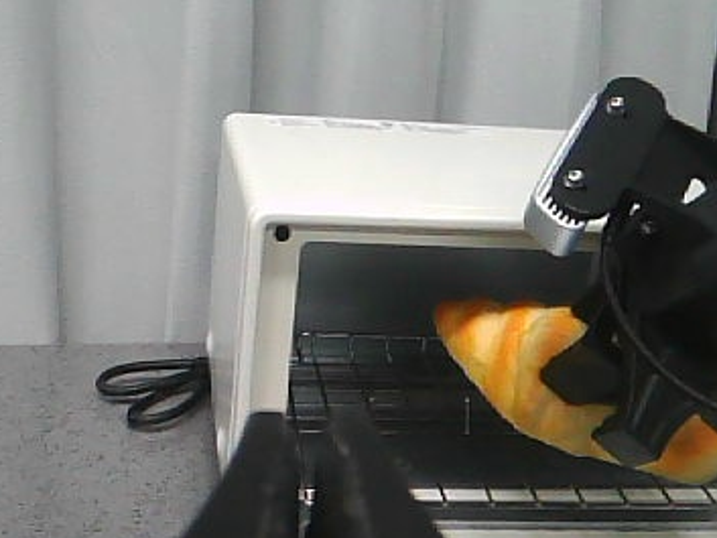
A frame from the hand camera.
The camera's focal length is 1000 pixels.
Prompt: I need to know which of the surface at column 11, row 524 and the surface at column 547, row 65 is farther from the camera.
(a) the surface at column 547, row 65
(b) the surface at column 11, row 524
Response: a

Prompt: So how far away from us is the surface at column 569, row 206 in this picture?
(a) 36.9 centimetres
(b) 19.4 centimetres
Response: a

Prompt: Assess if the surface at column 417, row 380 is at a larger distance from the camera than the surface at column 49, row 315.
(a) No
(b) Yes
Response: a

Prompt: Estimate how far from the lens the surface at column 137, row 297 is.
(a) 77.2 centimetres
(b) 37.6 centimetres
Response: a

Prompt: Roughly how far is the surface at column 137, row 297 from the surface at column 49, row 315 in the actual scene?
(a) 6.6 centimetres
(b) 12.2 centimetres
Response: a

